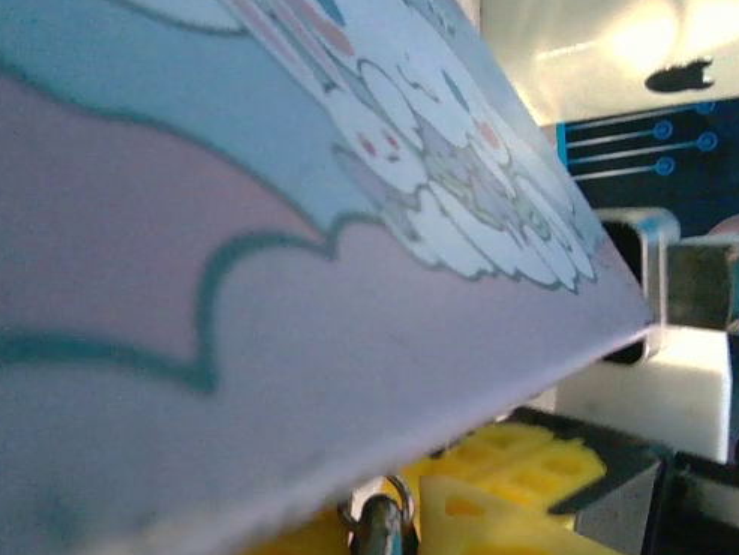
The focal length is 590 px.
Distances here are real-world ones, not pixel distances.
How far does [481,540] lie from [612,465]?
77mm

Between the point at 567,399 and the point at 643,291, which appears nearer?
the point at 643,291

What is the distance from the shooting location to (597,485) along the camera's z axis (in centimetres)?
12.3

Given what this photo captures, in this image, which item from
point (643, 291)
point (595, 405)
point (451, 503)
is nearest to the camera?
point (451, 503)

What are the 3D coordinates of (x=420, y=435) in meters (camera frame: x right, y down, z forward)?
(0.005, 0.017, 0.061)

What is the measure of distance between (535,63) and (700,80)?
108 mm

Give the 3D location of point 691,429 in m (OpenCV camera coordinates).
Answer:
(0.093, 0.044, 0.165)

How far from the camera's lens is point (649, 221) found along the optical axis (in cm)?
15.5

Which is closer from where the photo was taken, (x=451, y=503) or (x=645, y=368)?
(x=451, y=503)

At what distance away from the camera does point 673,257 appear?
15.4cm

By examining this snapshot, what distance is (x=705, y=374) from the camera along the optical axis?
0.532 ft

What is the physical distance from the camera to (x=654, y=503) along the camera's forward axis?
0.475 feet

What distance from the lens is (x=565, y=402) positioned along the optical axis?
189 mm

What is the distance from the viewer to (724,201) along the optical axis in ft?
1.860

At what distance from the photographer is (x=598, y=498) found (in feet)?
0.386

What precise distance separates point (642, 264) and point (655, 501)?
6.1 cm

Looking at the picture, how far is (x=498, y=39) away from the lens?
401 millimetres

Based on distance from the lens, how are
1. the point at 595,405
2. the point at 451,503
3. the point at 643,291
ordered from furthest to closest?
the point at 595,405
the point at 643,291
the point at 451,503

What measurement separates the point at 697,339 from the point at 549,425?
0.157ft

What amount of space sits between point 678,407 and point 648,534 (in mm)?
41

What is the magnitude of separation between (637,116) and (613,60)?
0.265 m

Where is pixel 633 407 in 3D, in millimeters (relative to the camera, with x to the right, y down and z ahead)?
(80, 39, 174)
